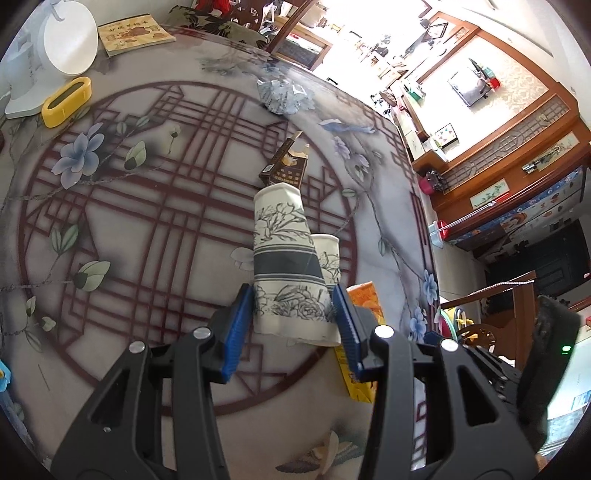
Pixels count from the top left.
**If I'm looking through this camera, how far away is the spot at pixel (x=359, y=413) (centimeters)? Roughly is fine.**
21 centimeters

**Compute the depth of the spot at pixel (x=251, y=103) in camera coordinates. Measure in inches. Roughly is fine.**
13 inches

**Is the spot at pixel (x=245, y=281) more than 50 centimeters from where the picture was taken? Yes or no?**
no

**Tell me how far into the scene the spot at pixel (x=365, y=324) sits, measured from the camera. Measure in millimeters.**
84 millimeters

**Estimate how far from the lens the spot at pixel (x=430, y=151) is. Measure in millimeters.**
2161 millimeters

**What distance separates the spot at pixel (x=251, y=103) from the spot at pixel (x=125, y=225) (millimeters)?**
265 millimeters

